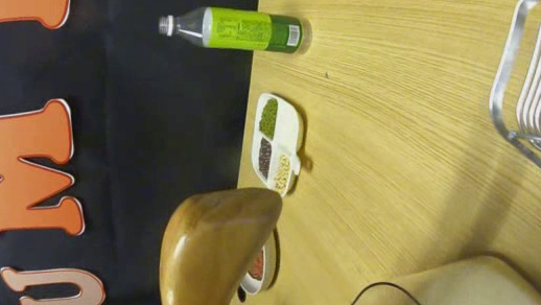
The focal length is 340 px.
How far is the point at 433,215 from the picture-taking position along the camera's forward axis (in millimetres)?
275

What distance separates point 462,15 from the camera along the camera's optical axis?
0.224m

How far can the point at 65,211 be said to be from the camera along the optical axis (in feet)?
2.127

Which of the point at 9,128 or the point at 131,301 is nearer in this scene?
the point at 9,128

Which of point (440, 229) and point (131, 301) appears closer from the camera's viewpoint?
point (440, 229)

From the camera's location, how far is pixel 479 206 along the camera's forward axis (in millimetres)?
227

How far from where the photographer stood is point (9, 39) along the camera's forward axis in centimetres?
47.3

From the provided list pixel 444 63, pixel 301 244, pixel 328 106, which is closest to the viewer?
pixel 444 63

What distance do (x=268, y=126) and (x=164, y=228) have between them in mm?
415

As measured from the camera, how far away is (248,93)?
0.726 meters

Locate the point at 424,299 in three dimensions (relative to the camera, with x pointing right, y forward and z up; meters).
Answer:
(0.145, 0.249, -0.140)

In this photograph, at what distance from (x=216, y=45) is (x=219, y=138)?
0.350 m

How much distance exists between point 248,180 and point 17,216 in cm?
55.9

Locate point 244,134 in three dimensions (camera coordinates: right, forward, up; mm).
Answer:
(-57, 761, 47)

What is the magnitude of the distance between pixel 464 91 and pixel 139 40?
0.572 meters

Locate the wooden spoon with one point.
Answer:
(207,267)

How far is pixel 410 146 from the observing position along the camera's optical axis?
11.96 inches

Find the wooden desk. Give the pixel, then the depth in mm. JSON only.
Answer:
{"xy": [421, 69], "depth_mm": 282}

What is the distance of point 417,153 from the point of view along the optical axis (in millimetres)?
297
